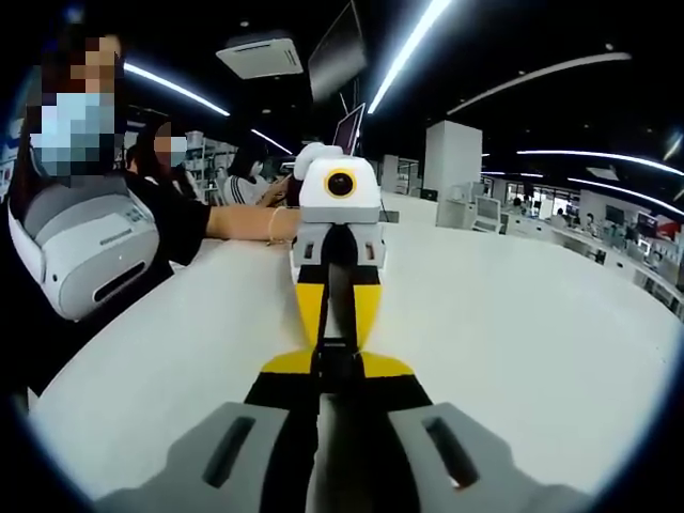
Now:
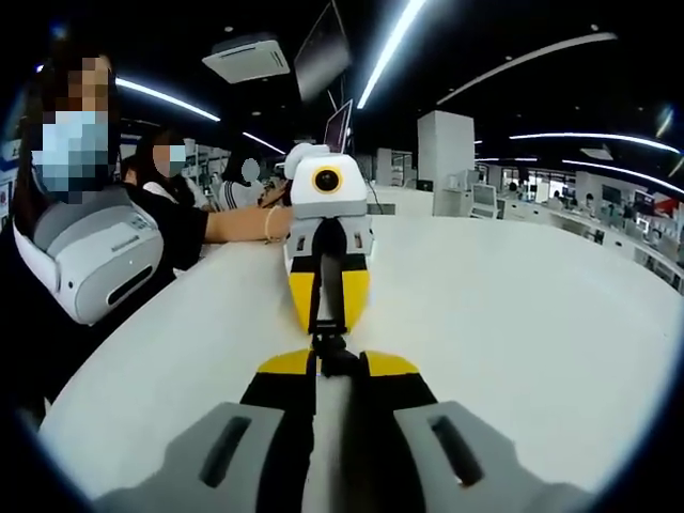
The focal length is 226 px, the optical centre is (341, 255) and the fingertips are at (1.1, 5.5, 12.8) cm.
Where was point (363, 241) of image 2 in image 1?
[375, 251]
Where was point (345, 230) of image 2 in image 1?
[356, 238]
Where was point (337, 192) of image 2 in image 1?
[349, 198]
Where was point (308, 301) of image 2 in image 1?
[317, 317]
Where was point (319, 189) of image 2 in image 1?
[330, 193]
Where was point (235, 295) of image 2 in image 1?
[235, 299]
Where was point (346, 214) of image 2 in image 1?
[358, 221]
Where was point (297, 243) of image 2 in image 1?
[305, 249]
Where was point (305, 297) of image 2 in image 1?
[313, 312]
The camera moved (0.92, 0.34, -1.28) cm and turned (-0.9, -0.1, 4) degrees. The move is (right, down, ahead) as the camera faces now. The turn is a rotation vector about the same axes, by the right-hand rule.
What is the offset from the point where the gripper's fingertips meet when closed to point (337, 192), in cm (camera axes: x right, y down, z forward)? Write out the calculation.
Match in image 1: (349, 198)
Lens distortion: small
Without the rotation = (349, 198) rotated by (0.9, 0.1, -4) degrees = (345, 194)
Disparity in x = 345 - 337 = 8 px, too small to triangulate
Estimated depth ≈ 20.6 cm
Right of the camera = (x - centre x) · depth / focal length = (337 - 341) · 20.6 / 226 = -0.4 cm
Down from the camera = (y - centre y) · depth / focal length = (192 - 255) · 20.6 / 226 = -5.7 cm
From the fingertips = (right, down, depth) - fingertips = (-0.4, -5.7, 20.6) - (1.1, 5.5, 12.8) = (-1.5, -11.2, 7.8) cm
Between the fingers? no
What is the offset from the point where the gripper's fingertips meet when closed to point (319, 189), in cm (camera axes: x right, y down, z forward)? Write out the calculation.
Match in image 1: (330, 193)
Lens distortion: small
Without the rotation = (330, 193) rotated by (0.9, 0.1, -4) degrees = (326, 190)
Disparity in x = 326 - 319 = 7 px, too small to triangulate
Estimated depth ≈ 20.5 cm
Right of the camera ≈ -2.1 cm
Down from the camera ≈ -6.2 cm
From the fingertips = (right, down, depth) - fingertips = (-2.1, -6.2, 20.5) - (1.1, 5.5, 12.8) = (-3.2, -11.7, 7.7) cm
Between the fingers? no
